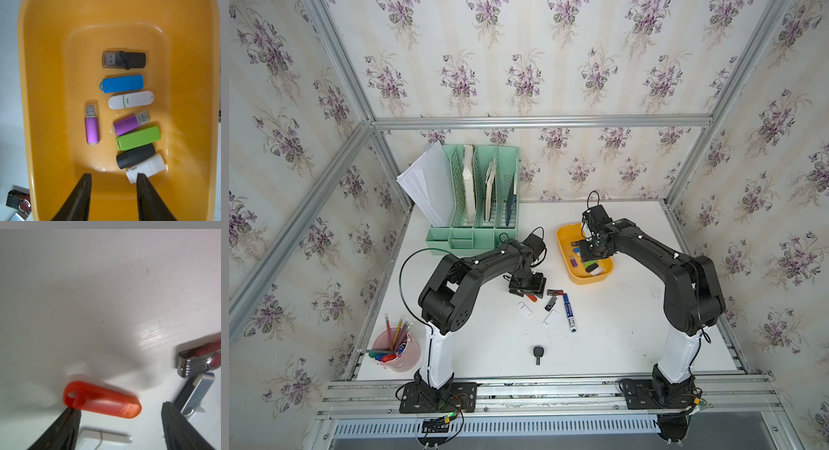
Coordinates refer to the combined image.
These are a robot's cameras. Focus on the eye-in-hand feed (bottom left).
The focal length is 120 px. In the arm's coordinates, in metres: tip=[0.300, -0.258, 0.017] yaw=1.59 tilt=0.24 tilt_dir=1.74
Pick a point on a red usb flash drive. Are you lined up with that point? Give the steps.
Red usb flash drive: pixel (100, 399)
Spot straight below the gripper: (123, 407)
Offset right in the image ≈ -0.017 m
Offset up in the image ≈ 0.011 m
Image right, in the arm's axes = (cos(yaw), sin(yaw)) = (cos(1.59), sin(1.59)) = (-0.019, 1.000)
Image up, in the arm's axes = (-sin(yaw), cos(yaw)) = (-1.000, -0.019)
Move = offset right · image right + offset up · image up = -0.017 · (-0.019, 1.000) + 0.011 · (-1.000, -0.019) = (-0.011, -0.017) m
Target = tip + move = (0.300, -0.258) + (-0.011, -0.017) = (0.289, -0.275) m
Distance to move = √((-0.011)² + (-0.017)²) = 0.02025 m
Lined up (within 0.02 m)? 0.02025 ≥ 0.02, so no
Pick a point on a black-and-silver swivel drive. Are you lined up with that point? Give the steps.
Black-and-silver swivel drive: pixel (193, 396)
Spot straight below the gripper: (123, 407)
Offset right in the image ≈ 0.064 m
Offset up in the image ≈ -0.004 m
Image right, in the arm's axes = (cos(yaw), sin(yaw)) = (cos(1.59), sin(1.59)) = (-0.019, 1.000)
Image up, in the arm's axes = (-sin(yaw), cos(yaw)) = (-1.000, -0.019)
Move = offset right · image right + offset up · image up = 0.064 · (-0.019, 1.000) + (-0.004) · (-1.000, -0.019) = (0.003, 0.064) m
Target = tip + move = (0.300, -0.258) + (0.003, 0.064) = (0.303, -0.194) m
Distance to move = √(0.003² + 0.064²) = 0.064 m
Lined up (within 0.02 m)? 0.064 ≥ 0.02, so no
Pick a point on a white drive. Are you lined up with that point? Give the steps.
White drive: pixel (104, 441)
Spot straight below the gripper: (123, 407)
Offset right in the image ≈ -0.017 m
Offset up in the image ≈ -0.043 m
Image right, in the arm's axes = (cos(yaw), sin(yaw)) = (cos(1.59), sin(1.59)) = (-0.019, 1.000)
Image up, in the arm's axes = (-sin(yaw), cos(yaw)) = (-1.000, -0.019)
Move = offset right · image right + offset up · image up = -0.017 · (-0.019, 1.000) + (-0.043) · (-1.000, -0.019) = (0.043, -0.016) m
Target = tip + move = (0.300, -0.258) + (0.043, -0.016) = (0.343, -0.274) m
Distance to move = √(0.043² + (-0.016)²) = 0.046 m
Lined up (within 0.02 m)? 0.046 ≥ 0.02, so no
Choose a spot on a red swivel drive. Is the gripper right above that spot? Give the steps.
Red swivel drive: pixel (211, 357)
Spot straight below the gripper: (123, 407)
Offset right in the image ≈ 0.067 m
Offset up in the image ≈ 0.035 m
Image right, in the arm's axes = (cos(yaw), sin(yaw)) = (cos(1.59), sin(1.59)) = (-0.019, 1.000)
Image up, in the arm's axes = (-sin(yaw), cos(yaw)) = (-1.000, -0.019)
Move = offset right · image right + offset up · image up = 0.067 · (-0.019, 1.000) + 0.035 · (-1.000, -0.019) = (-0.036, 0.066) m
Target = tip + move = (0.300, -0.258) + (-0.036, 0.066) = (0.264, -0.192) m
Distance to move = √((-0.036)² + 0.066²) = 0.075 m
Lined up (within 0.02 m)? 0.075 ≥ 0.02, so no
